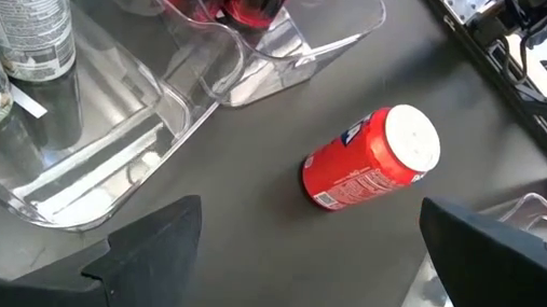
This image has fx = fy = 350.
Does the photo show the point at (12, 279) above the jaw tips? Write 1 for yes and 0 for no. 0
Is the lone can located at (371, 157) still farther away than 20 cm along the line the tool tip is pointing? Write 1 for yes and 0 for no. 0
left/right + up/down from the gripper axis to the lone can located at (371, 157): Right by 6.0 cm; down by 3.9 cm
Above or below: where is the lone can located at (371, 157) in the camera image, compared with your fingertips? Above
